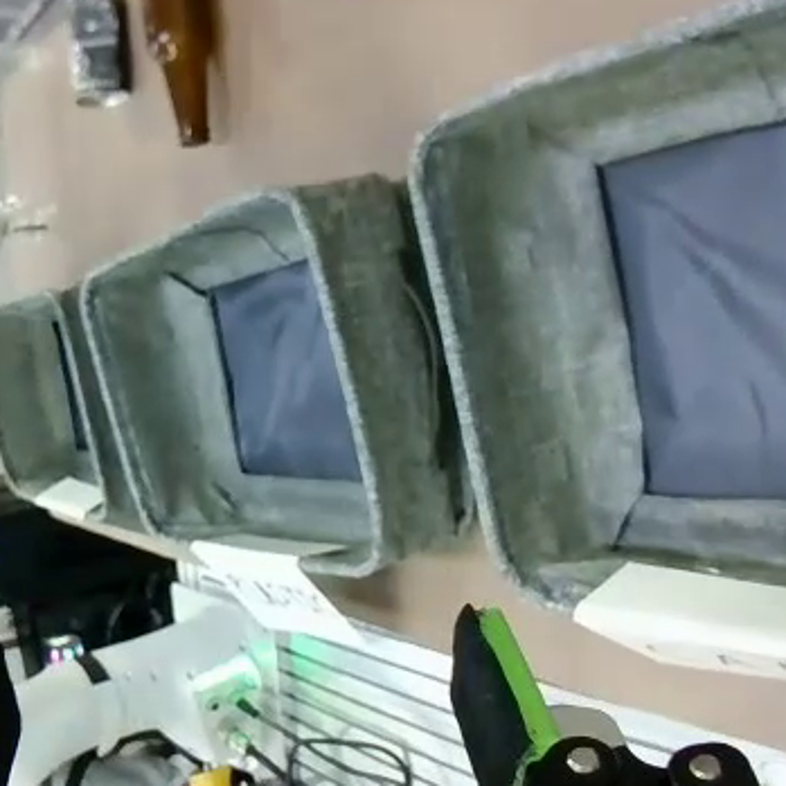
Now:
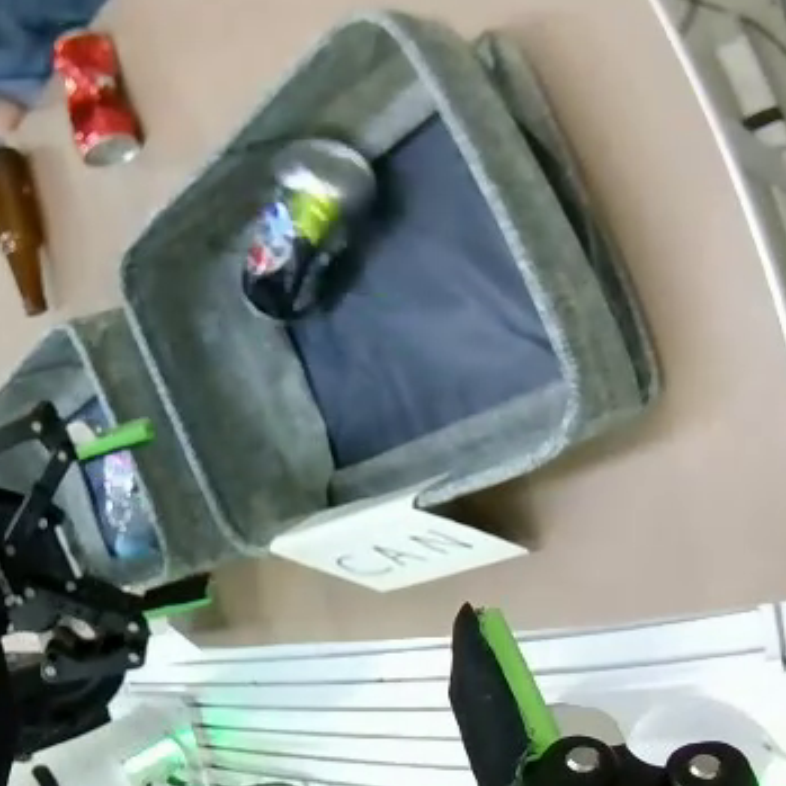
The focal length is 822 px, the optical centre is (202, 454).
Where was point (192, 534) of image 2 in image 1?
[406, 514]
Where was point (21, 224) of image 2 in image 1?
[187, 25]
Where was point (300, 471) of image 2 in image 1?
[591, 480]
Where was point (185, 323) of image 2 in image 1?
[484, 238]
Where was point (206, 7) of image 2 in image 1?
out of view
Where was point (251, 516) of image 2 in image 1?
[523, 536]
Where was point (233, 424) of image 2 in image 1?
[521, 399]
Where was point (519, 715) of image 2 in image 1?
on the gripper
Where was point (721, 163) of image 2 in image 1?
out of view
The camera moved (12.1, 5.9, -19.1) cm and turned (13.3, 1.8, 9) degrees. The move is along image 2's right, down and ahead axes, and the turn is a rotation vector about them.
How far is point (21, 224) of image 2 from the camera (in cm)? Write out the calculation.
Match in image 1: (187, 25)
Lens distortion: too large to triangulate
Estimated depth: about 83.8 cm
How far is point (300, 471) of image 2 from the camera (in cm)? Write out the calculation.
Match in image 1: (591, 480)
Lens distortion: too large to triangulate
Estimated depth: about 56.9 cm
